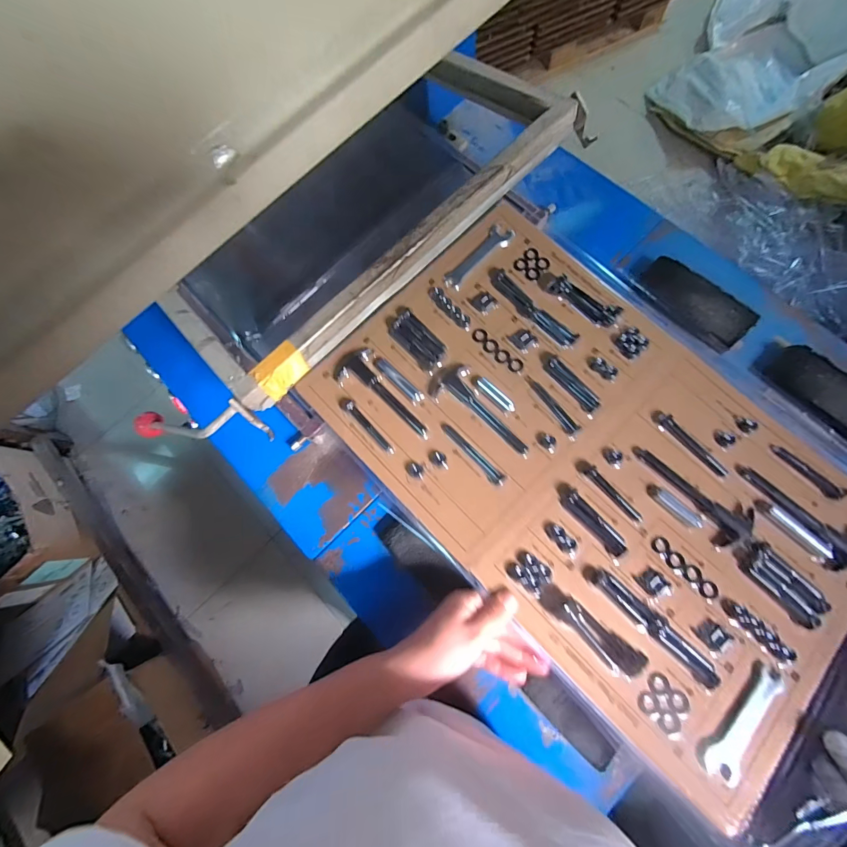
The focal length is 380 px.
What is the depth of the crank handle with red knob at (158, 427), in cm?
38.3
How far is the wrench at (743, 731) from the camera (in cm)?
35.1
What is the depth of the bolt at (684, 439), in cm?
43.2
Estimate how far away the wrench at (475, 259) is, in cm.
50.7
